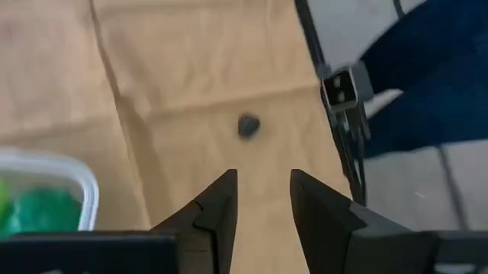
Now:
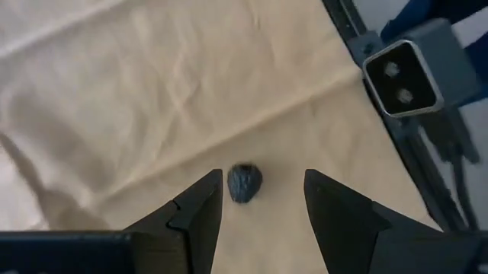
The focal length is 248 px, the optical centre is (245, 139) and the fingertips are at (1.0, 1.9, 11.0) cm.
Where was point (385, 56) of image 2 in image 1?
[335, 75]
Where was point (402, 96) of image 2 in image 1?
[340, 99]
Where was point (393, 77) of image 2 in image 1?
[336, 87]
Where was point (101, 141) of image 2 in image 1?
[161, 77]
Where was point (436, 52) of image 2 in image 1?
[359, 77]
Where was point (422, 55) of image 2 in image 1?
[353, 77]
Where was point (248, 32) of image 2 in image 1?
[263, 40]
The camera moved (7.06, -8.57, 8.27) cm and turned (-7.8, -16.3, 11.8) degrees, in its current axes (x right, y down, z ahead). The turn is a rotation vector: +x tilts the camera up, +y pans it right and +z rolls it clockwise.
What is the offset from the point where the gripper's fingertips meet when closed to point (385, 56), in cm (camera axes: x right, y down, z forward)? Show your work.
In image 1: (335, 75)
Lens distortion: small
Corrected for the turn = (335, 75) rotated by (7.8, 16.3, -11.8) degrees = (411, -6)
Disparity in y = -6 - 56 = -62 px
Pixels from centre = -6 - 139 = -145 px
Depth = (focal length * move down - pixels from centre * move ahead) / disparity = (248 * (-8.57) - (-145) * 8.27) / (-62) = (-2125.36 - (-1199.15)) / (-62) = -926.21 / (-62) = 14.9 cm
Right of the camera: about 8.5 cm
Down from the camera: about -5.1 cm
From the fingertips = (right, down, depth) - fingertips = (8.5, -5.1, 14.9) - (1.0, 1.9, 11.0) = (7.5, -7.0, 3.9) cm
Would the fingertips close on that exact spot? no
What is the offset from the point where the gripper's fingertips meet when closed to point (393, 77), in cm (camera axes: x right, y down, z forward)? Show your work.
In image 1: (336, 87)
Lens distortion: small
Corrected for the turn = (336, 87) rotated by (7.8, 16.3, -11.8) degrees = (415, 9)
Disparity in y = 9 - 77 = -68 px
Pixels from centre = 9 - 139 = -130 px
Depth = (focal length * move down - pixels from centre * move ahead) / disparity = (248 * (-8.57) - (-130) * 8.27) / (-68) = (-2125.36 - (-1075.1)) / (-68) = -1050.26 / (-68) = 15.4 cm
Right of the camera = (x - centre x) * depth / focal length = (393 - 245) * 15.4 / 248 = 9.2 cm
Down from the camera = (y - centre y) * depth / focal length = (77 - 139) * 15.4 / 248 = -3.9 cm
From the fingertips = (right, down, depth) - fingertips = (9.2, -3.9, 15.4) - (1.0, 1.9, 11.0) = (8.2, -5.8, 4.4) cm
Would the fingertips close on that exact spot? no
